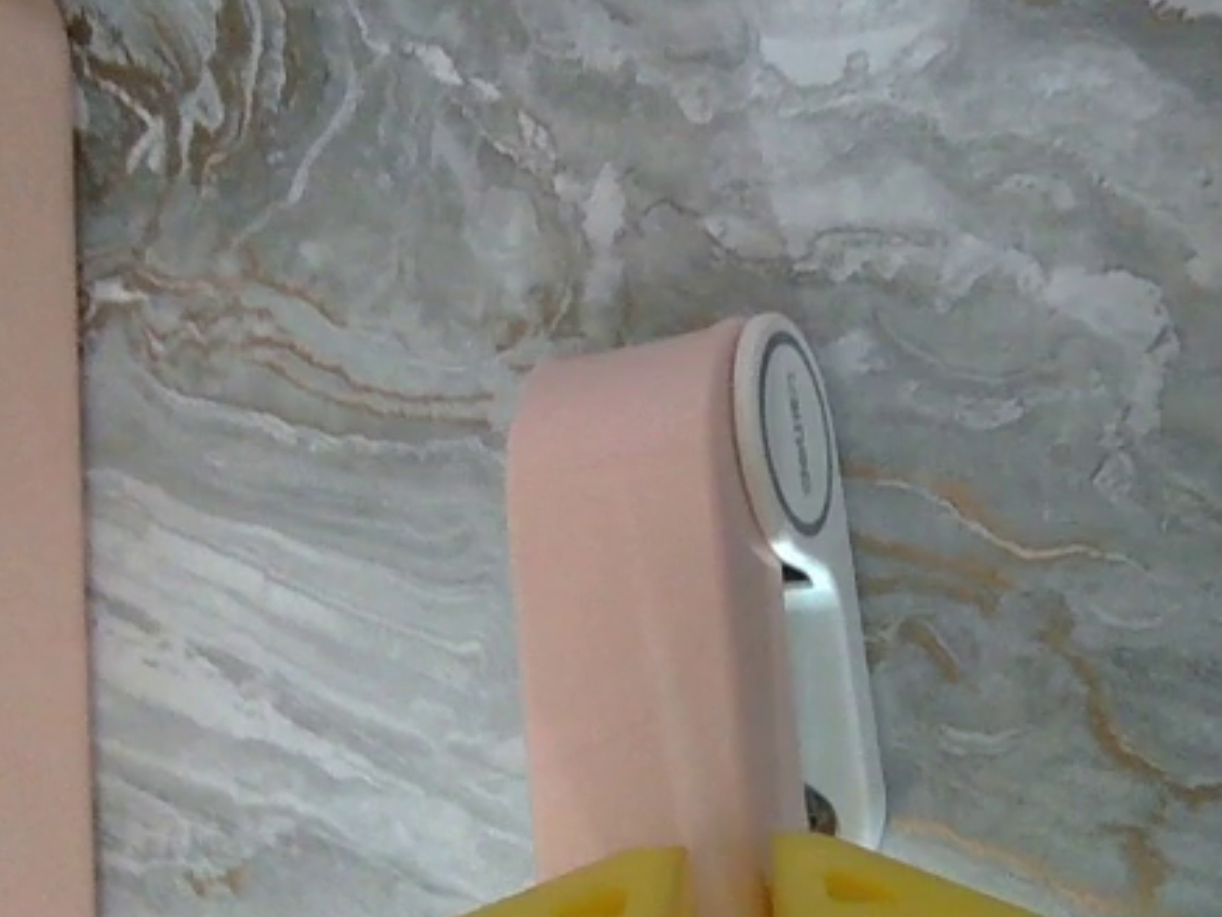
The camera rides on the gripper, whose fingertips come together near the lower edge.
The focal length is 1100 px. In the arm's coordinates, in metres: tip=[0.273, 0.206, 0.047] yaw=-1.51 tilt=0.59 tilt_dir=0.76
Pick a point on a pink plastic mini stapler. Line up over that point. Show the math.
Pink plastic mini stapler: pixel (643, 649)
Spot straight below the gripper: (728, 892)
Error right in the picture ≈ -0.007 m
Error up in the picture ≈ 0.020 m
Picture right, in the arm's axes = (cos(yaw), sin(yaw)) = (cos(-1.51), sin(-1.51)) = (0.061, -0.998)
Picture up, in the arm's axes = (-sin(yaw), cos(yaw)) = (0.998, 0.061)
Move = error right × picture right + error up × picture up = -0.007 × (0.061, -0.998) + 0.020 × (0.998, 0.061) = (0.020, 0.008) m
Target = tip + move = (0.273, 0.206) + (0.020, 0.008) = (0.293, 0.214) m
Length of the move = √(0.020² + 0.008²) = 0.022 m
Already lined up (within 0.02 m)? 0.022 ≥ 0.02, so no
